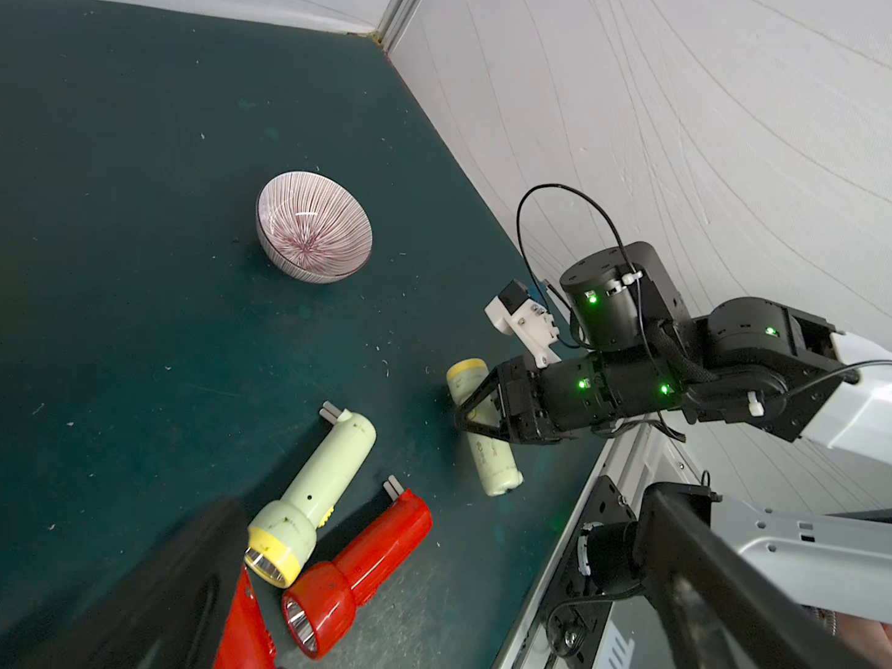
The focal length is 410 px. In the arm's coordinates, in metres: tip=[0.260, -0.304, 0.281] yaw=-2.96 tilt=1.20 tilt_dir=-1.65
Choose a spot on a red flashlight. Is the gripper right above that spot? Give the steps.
Red flashlight: pixel (338, 585)
Where the gripper would land: (212, 588)
Offset right in the picture ≈ 0.070 m
Offset up in the picture ≈ 0.002 m
Picture right, in the arm's axes = (cos(yaw), sin(yaw)) = (cos(-2.96), sin(-2.96)) = (-0.984, -0.181)
Picture up, in the arm's axes = (-sin(yaw), cos(yaw)) = (0.181, -0.984)
Move = offset right · picture right + offset up · picture up = 0.070 · (-0.984, -0.181) + 0.002 · (0.181, -0.984) = (-0.069, -0.015) m
New position = tip + move = (0.260, -0.304) + (-0.069, -0.015) = (0.191, -0.319) m
Distance to move = √((-0.069)² + (-0.015)²) = 0.071 m
Lined up (within 0.02 m)? 0.071 ≥ 0.02, so no
